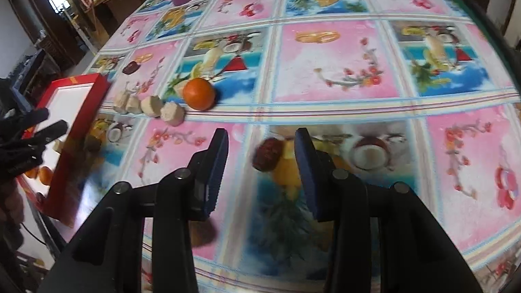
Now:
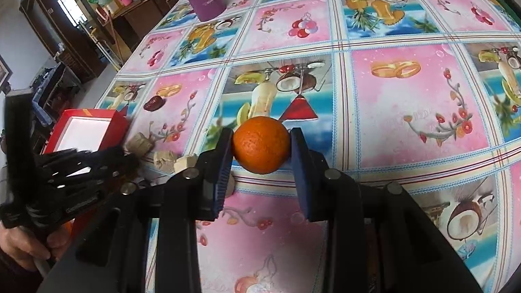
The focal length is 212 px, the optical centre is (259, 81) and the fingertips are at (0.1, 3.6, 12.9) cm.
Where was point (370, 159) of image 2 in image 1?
[281, 96]
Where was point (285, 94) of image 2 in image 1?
[227, 54]
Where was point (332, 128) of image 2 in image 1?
[256, 76]
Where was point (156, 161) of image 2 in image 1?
[128, 108]
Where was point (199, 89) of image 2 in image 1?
[167, 55]
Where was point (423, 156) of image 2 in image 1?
[327, 96]
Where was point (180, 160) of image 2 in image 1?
[146, 104]
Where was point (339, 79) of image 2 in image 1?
[269, 44]
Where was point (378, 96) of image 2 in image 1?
[297, 55]
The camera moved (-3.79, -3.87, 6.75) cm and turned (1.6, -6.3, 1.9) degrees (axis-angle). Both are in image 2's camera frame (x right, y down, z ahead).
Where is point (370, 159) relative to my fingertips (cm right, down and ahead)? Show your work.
In image 1: (281, 96)
Lens distortion: too large to triangulate
Depth ≈ 13.4 cm
Right of the camera ≈ 8.2 cm
Down from the camera ≈ 5.8 cm
Offset = (right, down, depth) − fingertips = (8.2, 5.8, 13.4) − (0.1, 3.6, 12.9) = (8.1, 2.2, 0.5) cm
Would closing now pinch that exact spot? no
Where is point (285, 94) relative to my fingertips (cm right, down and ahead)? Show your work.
In image 1: (227, 54)
Lens distortion: small
Corrected for the turn = (227, 54) rotated by (-1.6, 6.3, -1.9) degrees = (250, 61)
Parallax in x = 250 − 285 = -35 px
Pixels from centre = 250 − 259 = -9 px
Depth = (focal length × move right − pixels from centre × move ahead) / parallax = (212 × (-3.79) − (-9) × 6.75) / (-35) = (-803.48 − (-60.75)) / (-35) = -742.73 / (-35) = 21.2 cm
Right of the camera = (x − centre x) × depth / focal length = (285 − 259) × 21.2 / 212 = 2.6 cm
Down from the camera = (y − centre y) × depth / focal length = (94 − 81) × 21.2 / 212 = 1.3 cm
Offset = (right, down, depth) − fingertips = (2.6, 1.3, 21.2) − (0.1, 3.6, 12.9) = (2.5, -2.3, 8.3) cm
Would closing now pinch that exact spot? no
